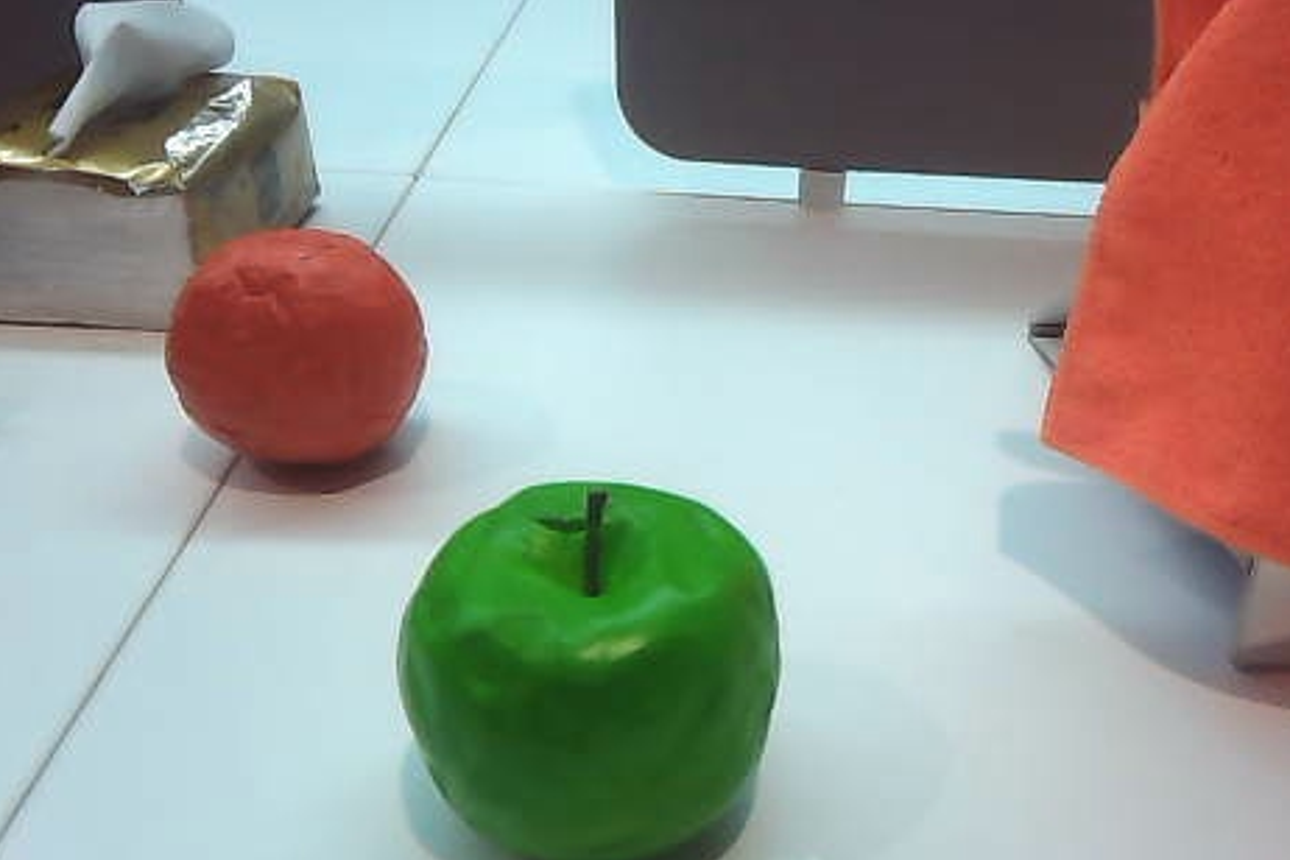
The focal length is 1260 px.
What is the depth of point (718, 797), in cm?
26.3
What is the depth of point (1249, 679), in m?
0.349
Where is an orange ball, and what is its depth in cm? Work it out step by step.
Location: (297, 330)
Edges: (295, 230), (295, 462)
Span in the image = 462 - 230 = 232 px
Real span ≈ 6.9 cm
Distance from the camera = focal length · real span / span in the image = 1260 · 6.9 / 232 = 37.5 cm
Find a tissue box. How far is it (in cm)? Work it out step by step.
Location: (93, 233)
Edges: (103, 120), (122, 325)
Span in the image = √((122 - 103)² + (325 - 120)²) = 206 px
Real span ≈ 7.6 cm
Distance from the camera = focal length · real span / span in the image = 1260 · 7.6 / 206 = 46.5 cm
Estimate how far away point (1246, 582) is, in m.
0.342
